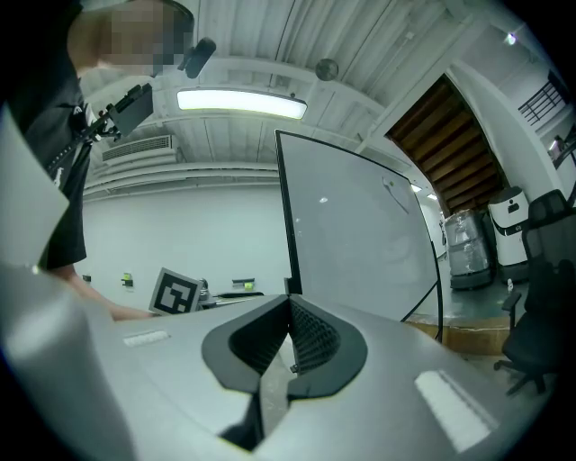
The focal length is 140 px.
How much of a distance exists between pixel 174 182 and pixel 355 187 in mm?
2509

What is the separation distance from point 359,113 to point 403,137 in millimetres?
689

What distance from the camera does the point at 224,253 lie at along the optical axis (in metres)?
1.77

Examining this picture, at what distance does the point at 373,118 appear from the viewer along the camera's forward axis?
130.8 cm

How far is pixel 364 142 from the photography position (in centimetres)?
144.9

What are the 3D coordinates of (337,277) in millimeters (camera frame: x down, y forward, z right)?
(151, 391, 149)

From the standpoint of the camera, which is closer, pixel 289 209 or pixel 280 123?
pixel 289 209

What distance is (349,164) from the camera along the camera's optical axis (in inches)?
23.41

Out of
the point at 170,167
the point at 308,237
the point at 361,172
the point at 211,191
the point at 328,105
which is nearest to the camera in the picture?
the point at 308,237

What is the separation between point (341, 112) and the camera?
1.30 meters

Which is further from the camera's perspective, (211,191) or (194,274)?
(211,191)

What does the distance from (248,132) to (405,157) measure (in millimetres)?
2416

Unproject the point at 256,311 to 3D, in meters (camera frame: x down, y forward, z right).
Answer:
(0.051, 0.076, -0.021)

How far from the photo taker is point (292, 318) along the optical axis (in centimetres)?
9.6

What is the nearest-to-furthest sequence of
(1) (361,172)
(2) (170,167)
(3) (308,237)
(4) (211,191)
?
(3) (308,237), (1) (361,172), (2) (170,167), (4) (211,191)

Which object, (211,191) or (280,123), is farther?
(211,191)

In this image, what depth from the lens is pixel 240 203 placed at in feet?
6.57

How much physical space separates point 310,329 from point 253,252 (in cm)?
189.3

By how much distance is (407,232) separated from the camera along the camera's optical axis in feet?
2.01

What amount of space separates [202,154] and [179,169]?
1.397ft

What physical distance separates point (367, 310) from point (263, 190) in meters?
2.10

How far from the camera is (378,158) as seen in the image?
1.90 m

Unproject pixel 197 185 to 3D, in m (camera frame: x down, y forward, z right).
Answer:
(-0.650, 1.800, -1.401)
